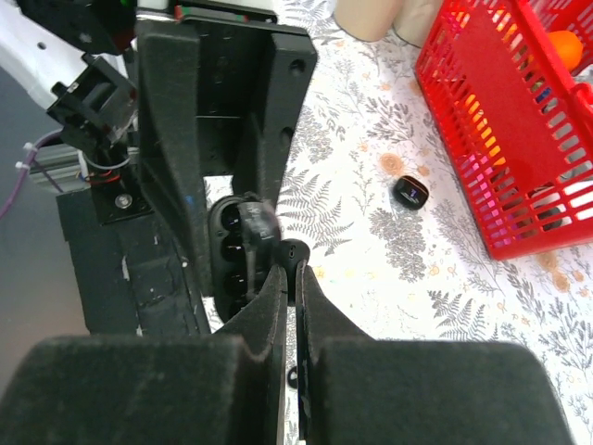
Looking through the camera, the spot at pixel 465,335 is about five hundred one millimetres away.
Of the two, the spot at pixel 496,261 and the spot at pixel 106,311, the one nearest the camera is the spot at pixel 106,311.
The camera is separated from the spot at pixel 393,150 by five hundred ninety-two millimetres.
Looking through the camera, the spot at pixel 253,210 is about one hundred seventy-one millimetres away.
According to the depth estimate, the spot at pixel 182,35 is one hundred thirty-eight millimetres from the camera.
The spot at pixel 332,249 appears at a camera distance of five hundred nine millimetres.
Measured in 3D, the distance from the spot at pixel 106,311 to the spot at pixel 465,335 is four hundred sixty-eight millimetres.
